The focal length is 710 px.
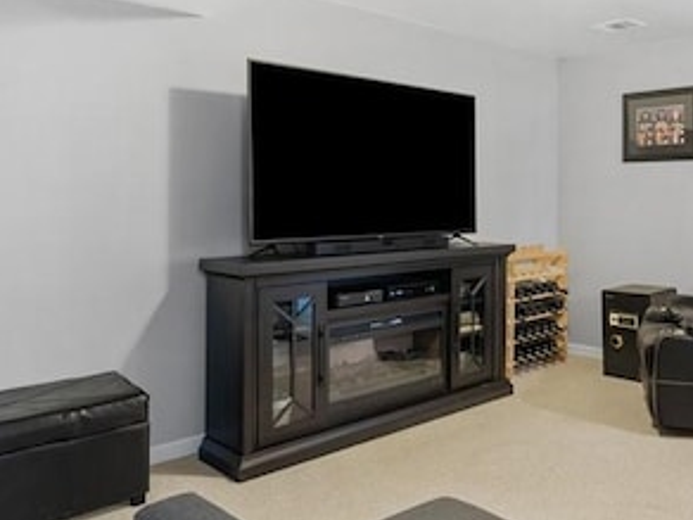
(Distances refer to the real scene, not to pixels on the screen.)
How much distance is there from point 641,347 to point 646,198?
1.60m

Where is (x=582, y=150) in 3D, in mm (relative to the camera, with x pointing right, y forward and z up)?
(1838, 5260, 846)

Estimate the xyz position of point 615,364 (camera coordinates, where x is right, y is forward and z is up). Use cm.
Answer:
(182, 462, -72)

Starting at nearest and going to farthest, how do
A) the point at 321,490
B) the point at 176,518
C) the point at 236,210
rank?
1. the point at 176,518
2. the point at 321,490
3. the point at 236,210

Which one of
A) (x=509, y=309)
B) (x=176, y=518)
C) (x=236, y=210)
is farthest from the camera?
(x=509, y=309)

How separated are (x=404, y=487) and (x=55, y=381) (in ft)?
5.02

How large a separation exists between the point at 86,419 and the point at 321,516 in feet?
3.11

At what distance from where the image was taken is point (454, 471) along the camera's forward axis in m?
3.26

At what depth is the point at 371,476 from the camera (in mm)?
3291

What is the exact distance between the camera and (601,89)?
5085 millimetres

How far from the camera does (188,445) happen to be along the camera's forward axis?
149 inches

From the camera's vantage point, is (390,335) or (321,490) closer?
(321,490)

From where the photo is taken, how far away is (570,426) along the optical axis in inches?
147

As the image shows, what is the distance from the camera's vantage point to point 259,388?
343 centimetres

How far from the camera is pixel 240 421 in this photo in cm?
341

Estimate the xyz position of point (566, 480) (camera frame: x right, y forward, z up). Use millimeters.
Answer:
(959, 3051, -956)

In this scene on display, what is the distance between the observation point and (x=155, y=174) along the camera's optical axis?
11.8 ft

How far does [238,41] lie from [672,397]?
2866 millimetres

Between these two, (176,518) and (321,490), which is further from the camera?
(321,490)

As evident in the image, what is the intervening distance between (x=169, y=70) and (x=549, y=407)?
271 centimetres

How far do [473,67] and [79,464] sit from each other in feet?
10.9

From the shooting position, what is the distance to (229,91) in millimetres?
3775
